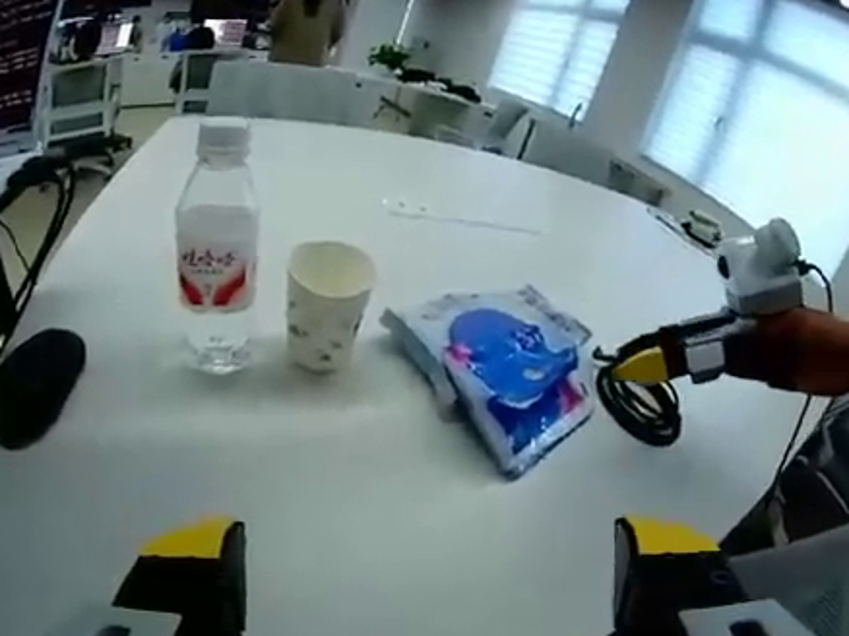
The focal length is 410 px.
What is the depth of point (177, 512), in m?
0.185
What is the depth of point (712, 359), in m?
0.271
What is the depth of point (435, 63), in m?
4.865
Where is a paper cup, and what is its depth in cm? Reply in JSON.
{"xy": [328, 303], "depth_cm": 25.0}
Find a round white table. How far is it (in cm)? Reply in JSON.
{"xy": [378, 526], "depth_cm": 22.3}
